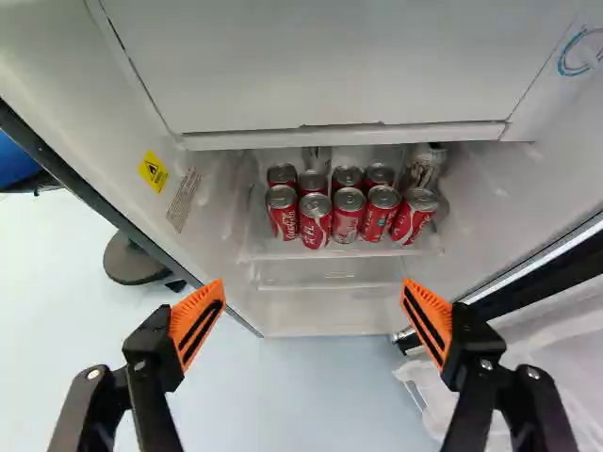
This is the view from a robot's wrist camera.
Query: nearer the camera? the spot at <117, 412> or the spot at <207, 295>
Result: spot at <117, 412>
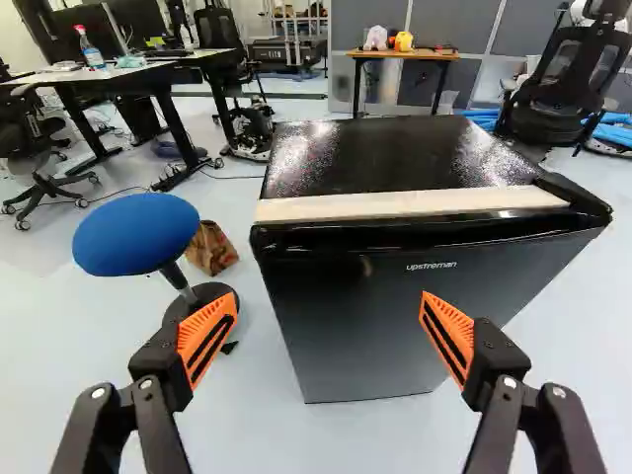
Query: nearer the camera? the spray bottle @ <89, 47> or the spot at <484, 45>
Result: spray bottle @ <89, 47>
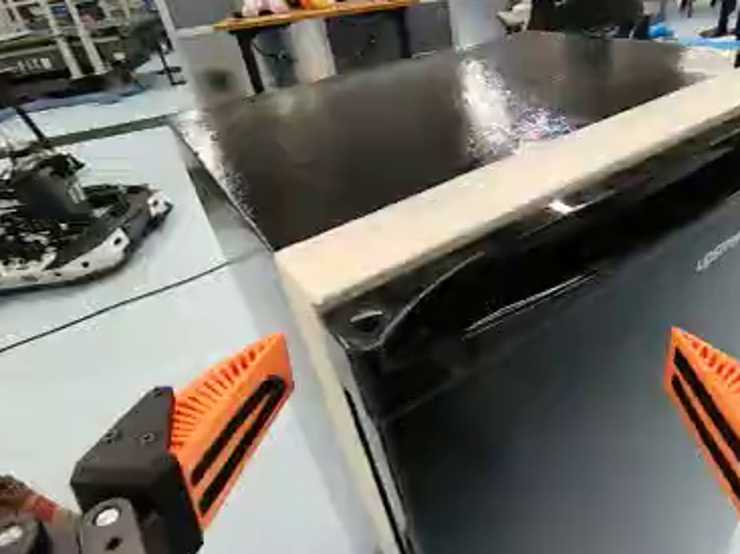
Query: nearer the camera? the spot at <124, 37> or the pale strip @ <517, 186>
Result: pale strip @ <517, 186>
